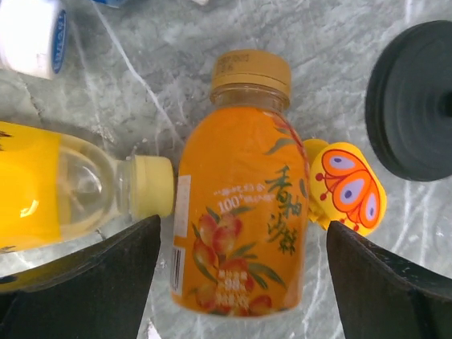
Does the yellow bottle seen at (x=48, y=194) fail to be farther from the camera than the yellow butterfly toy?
yes
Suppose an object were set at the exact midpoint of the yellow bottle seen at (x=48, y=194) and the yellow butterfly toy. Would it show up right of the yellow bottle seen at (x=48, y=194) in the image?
yes
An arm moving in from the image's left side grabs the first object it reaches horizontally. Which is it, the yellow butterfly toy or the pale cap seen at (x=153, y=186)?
the pale cap
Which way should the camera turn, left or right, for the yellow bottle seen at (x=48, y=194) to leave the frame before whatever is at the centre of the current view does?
right
